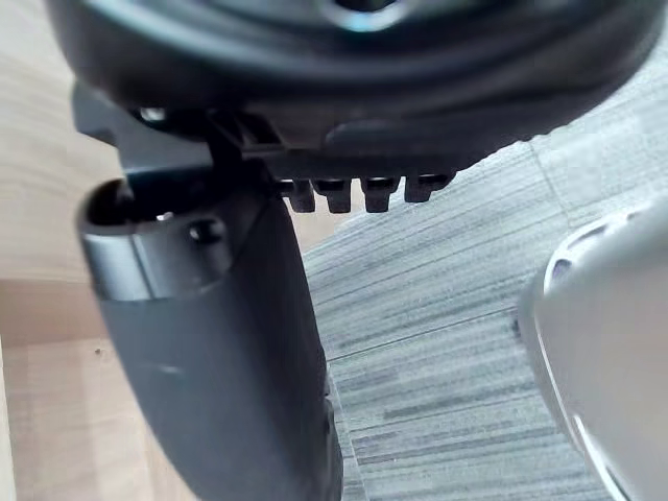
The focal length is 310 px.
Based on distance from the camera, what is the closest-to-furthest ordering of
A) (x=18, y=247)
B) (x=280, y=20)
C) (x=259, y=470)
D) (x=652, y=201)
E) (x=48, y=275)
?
(x=280, y=20), (x=259, y=470), (x=18, y=247), (x=48, y=275), (x=652, y=201)

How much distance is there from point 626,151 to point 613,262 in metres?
0.434

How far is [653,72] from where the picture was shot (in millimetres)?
471

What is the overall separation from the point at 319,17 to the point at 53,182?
29.8 cm

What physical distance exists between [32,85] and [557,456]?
0.713 metres

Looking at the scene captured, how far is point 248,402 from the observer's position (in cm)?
6.0

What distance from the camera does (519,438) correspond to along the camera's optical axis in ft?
1.614

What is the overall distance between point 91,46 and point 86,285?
0.433m

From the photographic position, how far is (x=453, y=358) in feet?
1.771

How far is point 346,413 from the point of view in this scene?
0.600m

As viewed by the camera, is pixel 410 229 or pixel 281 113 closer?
pixel 281 113

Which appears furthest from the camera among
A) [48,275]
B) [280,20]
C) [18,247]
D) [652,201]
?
[652,201]

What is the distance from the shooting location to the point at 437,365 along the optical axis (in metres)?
0.547

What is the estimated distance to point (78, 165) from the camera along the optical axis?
237mm

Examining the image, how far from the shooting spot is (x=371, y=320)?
60.0cm

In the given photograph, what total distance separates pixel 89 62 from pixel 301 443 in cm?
7.9

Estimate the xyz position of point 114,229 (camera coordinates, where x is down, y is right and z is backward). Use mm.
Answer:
(-4, -33, -45)

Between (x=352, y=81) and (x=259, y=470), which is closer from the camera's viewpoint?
(x=352, y=81)

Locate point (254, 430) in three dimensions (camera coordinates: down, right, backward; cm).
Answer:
(3.5, -1.7, -6.3)

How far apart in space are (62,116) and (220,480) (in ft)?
0.817

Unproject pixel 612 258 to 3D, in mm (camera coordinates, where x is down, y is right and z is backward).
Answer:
(2, 163, -188)

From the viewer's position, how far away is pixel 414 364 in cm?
56.2

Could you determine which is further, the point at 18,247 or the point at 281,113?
the point at 18,247
